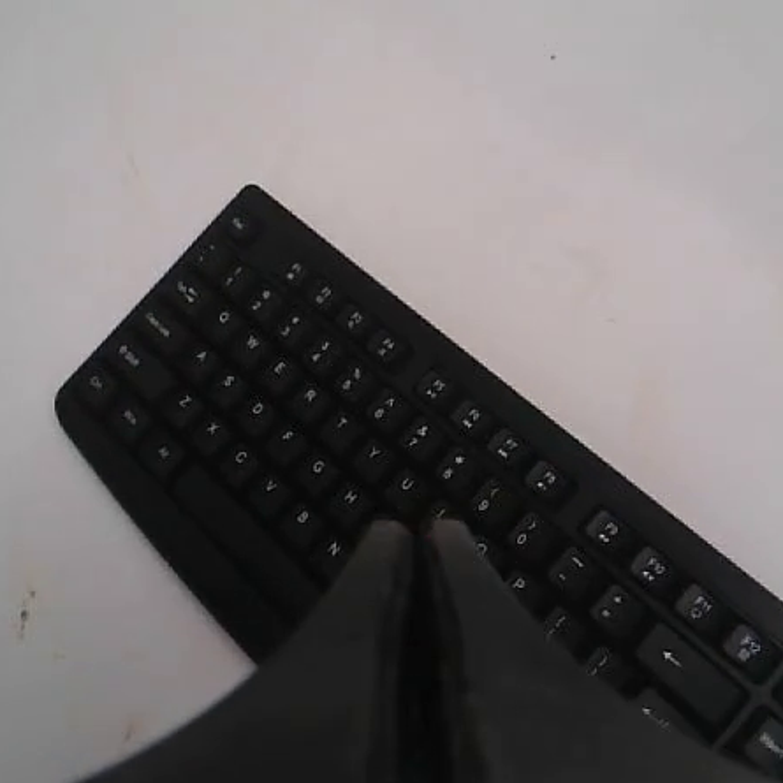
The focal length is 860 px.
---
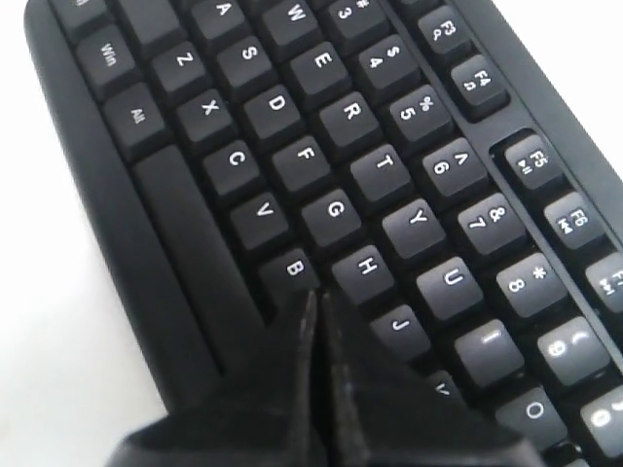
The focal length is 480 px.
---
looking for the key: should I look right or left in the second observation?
left
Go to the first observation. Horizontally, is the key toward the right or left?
right
